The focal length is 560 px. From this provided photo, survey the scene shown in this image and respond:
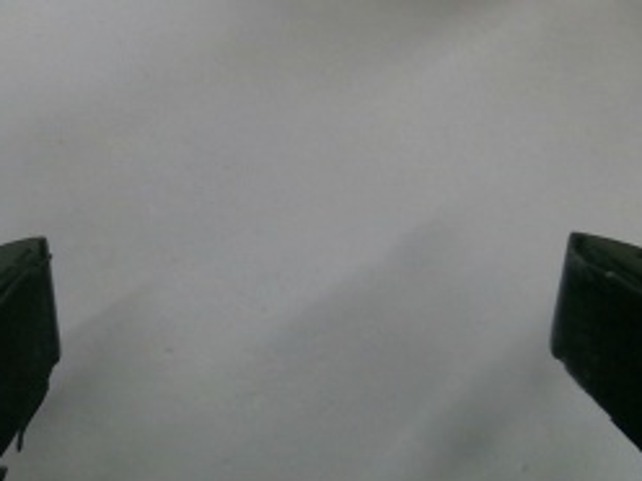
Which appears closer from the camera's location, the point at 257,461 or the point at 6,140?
the point at 257,461

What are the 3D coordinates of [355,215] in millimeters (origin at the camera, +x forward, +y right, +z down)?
(135, 8, -6)

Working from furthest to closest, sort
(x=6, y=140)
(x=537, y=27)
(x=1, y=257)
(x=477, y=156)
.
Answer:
(x=537, y=27) → (x=477, y=156) → (x=6, y=140) → (x=1, y=257)

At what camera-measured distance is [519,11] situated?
179 millimetres

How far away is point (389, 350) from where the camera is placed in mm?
121

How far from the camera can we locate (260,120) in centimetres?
14.2

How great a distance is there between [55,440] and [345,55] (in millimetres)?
120

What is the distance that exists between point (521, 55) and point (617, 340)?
0.362 ft

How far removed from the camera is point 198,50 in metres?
0.15

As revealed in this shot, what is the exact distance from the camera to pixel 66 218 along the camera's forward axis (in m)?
0.12

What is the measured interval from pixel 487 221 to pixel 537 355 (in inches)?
1.29

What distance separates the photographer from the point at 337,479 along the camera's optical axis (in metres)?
0.11

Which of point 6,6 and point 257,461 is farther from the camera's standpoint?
point 6,6

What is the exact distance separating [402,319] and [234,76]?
0.08 metres

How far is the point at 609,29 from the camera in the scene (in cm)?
18.1

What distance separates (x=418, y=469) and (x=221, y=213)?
6.7cm

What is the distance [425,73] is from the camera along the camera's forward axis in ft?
0.52

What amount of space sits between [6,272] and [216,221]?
0.06 meters

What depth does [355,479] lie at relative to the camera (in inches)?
4.27

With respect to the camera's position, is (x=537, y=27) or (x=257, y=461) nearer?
(x=257, y=461)

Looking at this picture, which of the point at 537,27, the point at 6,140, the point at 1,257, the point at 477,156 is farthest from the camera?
the point at 537,27

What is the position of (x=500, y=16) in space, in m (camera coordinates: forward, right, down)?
(0.176, 0.054, -0.068)

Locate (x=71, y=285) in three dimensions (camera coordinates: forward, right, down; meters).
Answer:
(0.114, -0.053, 0.010)
